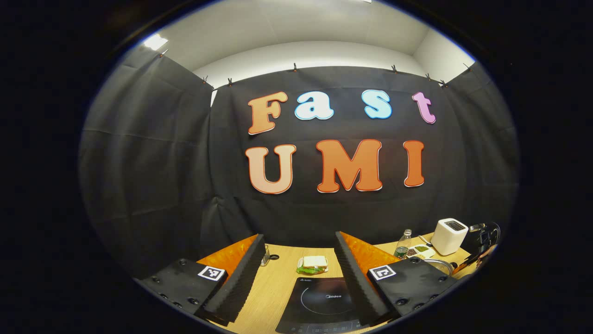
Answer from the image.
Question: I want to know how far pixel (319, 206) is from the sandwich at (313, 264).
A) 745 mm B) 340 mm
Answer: B

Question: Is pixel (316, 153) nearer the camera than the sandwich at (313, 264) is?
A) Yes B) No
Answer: B

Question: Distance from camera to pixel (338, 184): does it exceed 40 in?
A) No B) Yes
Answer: A

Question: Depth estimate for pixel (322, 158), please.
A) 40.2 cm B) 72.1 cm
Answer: B

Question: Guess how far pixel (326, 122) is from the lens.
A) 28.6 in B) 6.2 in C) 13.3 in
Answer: A

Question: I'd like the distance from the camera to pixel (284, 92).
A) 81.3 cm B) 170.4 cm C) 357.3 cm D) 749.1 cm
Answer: A

